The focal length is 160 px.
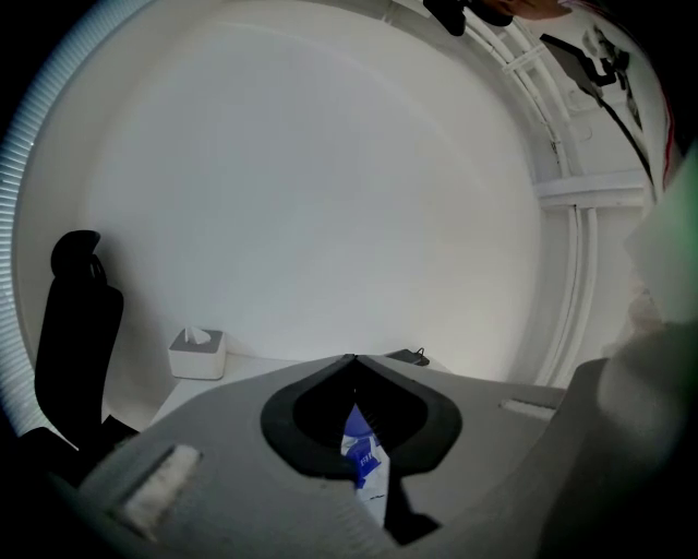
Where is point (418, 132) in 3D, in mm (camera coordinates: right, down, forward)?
(251, -520, 460)

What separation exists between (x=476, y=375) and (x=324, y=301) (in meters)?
1.048

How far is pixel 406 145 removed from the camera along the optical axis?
1.488 feet

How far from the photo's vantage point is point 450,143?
50.6 cm

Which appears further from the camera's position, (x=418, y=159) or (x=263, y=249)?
(x=418, y=159)

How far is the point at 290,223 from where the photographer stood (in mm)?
395

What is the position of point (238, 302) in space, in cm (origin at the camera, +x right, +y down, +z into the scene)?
(-29.1, 7.2, 38.3)

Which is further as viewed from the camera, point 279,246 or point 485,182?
point 485,182

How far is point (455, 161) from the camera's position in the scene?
1.708 feet

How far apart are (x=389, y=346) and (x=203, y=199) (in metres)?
0.713

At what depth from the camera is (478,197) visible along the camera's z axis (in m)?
0.578

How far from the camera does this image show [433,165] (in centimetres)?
49.2

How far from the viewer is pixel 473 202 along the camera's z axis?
571 millimetres

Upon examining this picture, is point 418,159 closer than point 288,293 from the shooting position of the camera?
No

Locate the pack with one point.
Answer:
[363, 464]

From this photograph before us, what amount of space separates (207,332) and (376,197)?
0.605 meters

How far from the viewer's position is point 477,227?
0.591m

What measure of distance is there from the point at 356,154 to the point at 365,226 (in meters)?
0.218
